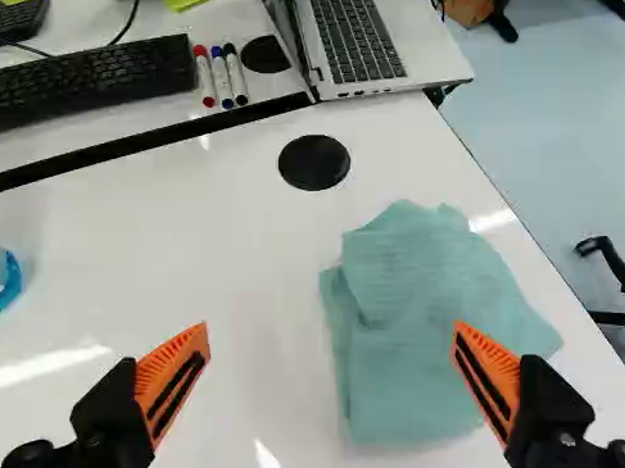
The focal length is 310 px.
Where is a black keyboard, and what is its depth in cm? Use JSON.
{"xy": [98, 86], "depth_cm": 40.1}
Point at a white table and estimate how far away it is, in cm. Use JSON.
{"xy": [200, 266], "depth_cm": 32.3}
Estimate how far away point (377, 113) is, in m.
0.417
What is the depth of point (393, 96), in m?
0.430
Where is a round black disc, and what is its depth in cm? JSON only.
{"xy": [315, 162], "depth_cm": 38.2}
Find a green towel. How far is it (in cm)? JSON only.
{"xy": [424, 316], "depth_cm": 24.5}
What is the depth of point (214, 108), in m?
0.413
